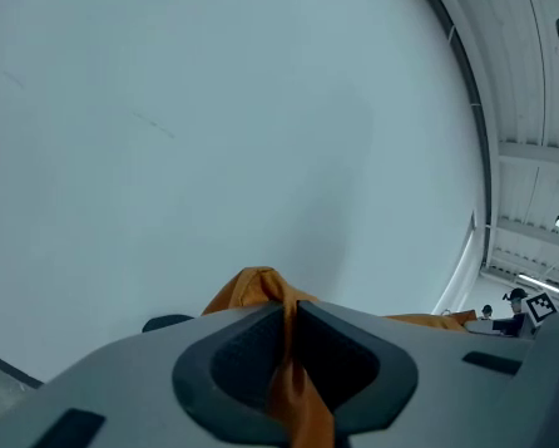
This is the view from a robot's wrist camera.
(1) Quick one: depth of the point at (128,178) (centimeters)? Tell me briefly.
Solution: Somewhere near 31 centimeters.
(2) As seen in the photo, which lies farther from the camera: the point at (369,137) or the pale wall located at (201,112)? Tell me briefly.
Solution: I think the point at (369,137).
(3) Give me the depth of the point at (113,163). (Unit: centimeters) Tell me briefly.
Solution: Maybe 29 centimeters.
